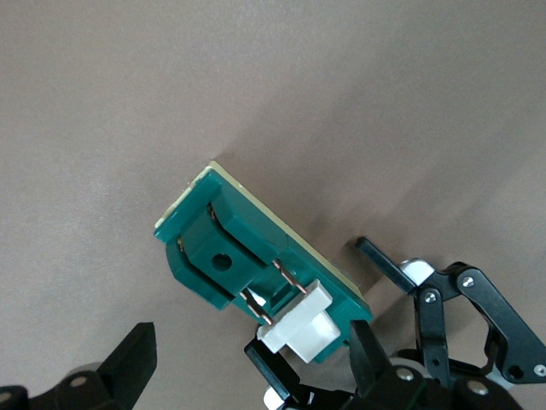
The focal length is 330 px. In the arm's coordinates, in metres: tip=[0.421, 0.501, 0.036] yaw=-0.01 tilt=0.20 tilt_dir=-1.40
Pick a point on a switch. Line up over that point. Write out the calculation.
Switch: pixel (230, 231)
Where the gripper would land: (253, 326)
Error right in the image ≈ -0.009 m
Error up in the image ≈ 0.054 m
Image right, in the arm's axes = (cos(yaw), sin(yaw)) = (cos(-0.01), sin(-0.01)) = (1.000, -0.010)
Image up, in the arm's axes = (-sin(yaw), cos(yaw)) = (0.010, 1.000)
Move = error right · image right + error up · image up = -0.009 · (1.000, -0.010) + 0.054 · (0.010, 1.000) = (-0.008, 0.054) m
Goal = tip + move = (0.421, 0.501) + (-0.008, 0.054) = (0.413, 0.555) m
Length of the move = √((-0.008)² + 0.054²) = 0.055 m
Lined up before moving (within 0.02 m)? 0.055 ≥ 0.02, so no
